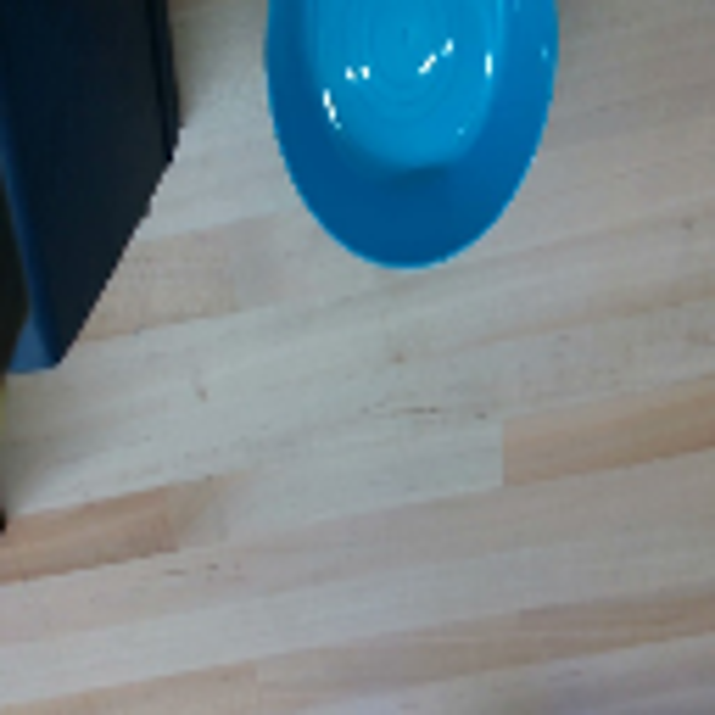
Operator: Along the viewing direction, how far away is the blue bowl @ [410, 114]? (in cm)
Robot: 33
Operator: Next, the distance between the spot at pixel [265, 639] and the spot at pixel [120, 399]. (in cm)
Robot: 15
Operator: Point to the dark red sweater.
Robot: Not in view.
